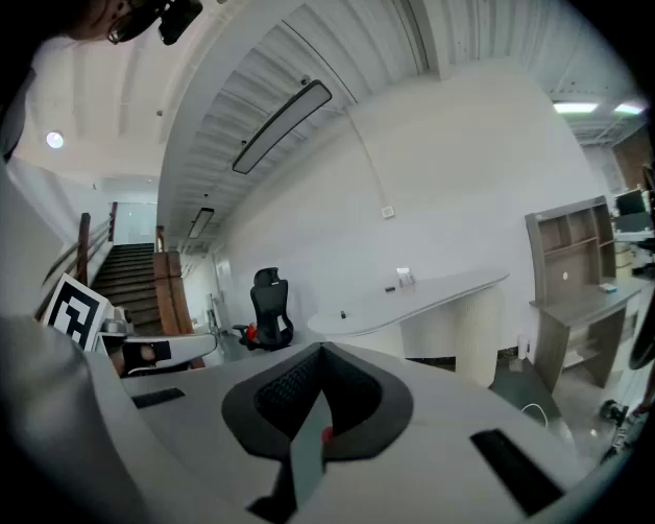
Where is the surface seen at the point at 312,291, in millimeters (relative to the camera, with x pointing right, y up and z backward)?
(-160, -314, -1637)

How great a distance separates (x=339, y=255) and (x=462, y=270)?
3.186 ft

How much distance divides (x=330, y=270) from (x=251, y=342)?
109.1 cm

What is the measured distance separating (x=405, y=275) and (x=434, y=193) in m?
0.612

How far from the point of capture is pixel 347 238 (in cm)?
134.9

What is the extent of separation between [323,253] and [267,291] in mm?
664

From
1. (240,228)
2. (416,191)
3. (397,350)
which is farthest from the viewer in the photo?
(240,228)

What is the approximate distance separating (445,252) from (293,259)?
4.780 ft

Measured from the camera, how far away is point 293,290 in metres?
1.805

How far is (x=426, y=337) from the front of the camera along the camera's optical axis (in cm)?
102.7

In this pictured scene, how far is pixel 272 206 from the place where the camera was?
193.6cm

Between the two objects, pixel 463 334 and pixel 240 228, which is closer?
pixel 463 334

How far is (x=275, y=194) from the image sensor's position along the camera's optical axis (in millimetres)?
1886

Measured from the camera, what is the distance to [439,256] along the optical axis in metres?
0.945

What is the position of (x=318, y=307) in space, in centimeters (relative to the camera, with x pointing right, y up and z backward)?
(-9.2, -47.3, -160.2)

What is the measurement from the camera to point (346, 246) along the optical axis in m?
1.362

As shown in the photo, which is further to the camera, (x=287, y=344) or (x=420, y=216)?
(x=287, y=344)

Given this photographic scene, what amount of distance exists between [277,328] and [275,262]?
0.841 metres

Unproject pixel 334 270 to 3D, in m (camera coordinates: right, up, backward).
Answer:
(0.063, -0.083, -1.457)

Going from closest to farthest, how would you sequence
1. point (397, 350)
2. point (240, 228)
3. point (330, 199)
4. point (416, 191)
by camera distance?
point (397, 350)
point (416, 191)
point (330, 199)
point (240, 228)

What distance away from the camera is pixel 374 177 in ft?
3.800

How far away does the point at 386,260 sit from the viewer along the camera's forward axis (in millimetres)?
1170

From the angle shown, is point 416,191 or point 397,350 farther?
point 416,191
